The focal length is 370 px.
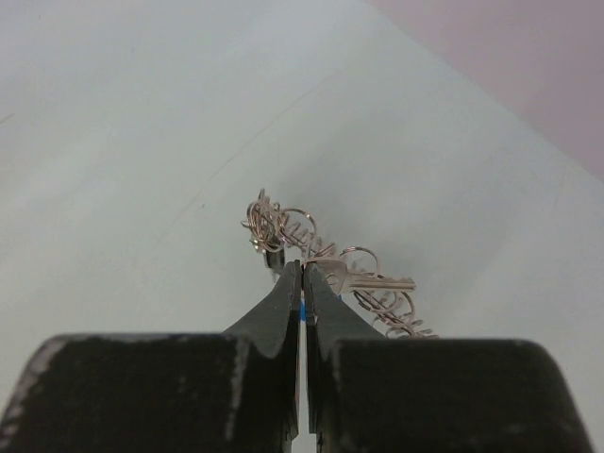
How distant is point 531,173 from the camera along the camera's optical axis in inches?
15.44

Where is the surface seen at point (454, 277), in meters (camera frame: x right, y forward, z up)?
(0.139, 0.345, -0.046)

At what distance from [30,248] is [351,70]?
1.228 ft

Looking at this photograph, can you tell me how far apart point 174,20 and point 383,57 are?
0.830ft

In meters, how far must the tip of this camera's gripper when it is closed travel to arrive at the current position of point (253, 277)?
0.191

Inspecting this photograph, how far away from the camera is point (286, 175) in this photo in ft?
1.219

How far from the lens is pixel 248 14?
44.6cm

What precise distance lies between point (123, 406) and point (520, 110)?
1.426ft

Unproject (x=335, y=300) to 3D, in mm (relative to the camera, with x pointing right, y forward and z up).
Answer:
(8, 102, -20)

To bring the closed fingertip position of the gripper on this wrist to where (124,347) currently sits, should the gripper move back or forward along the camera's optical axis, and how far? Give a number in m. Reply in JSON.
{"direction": "back", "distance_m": 0.116}

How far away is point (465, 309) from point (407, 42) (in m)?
0.312

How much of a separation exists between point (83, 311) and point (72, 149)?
16.5cm

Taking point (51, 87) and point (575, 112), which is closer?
point (575, 112)

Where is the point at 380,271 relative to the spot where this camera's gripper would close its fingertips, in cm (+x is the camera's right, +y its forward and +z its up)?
(7.0, 19.3, -2.2)

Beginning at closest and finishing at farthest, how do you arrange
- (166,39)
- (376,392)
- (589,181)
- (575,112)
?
(376,392)
(575,112)
(589,181)
(166,39)

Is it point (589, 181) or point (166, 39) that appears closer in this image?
point (589, 181)

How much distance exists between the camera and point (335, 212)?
0.361 meters

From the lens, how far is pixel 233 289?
1.075 ft

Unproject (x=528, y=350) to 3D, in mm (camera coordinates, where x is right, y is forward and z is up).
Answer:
(21, 34, -11)

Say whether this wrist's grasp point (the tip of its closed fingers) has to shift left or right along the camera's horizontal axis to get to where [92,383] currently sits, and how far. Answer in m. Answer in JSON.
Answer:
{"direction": "left", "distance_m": 0.017}

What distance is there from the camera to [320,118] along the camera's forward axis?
399 mm

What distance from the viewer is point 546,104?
34.8cm

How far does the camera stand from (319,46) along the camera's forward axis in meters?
0.435

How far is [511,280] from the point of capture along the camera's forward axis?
34.8 centimetres

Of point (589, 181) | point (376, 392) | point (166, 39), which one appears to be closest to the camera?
point (376, 392)

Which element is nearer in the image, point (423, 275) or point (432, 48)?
point (423, 275)

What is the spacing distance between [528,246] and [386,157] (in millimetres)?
166
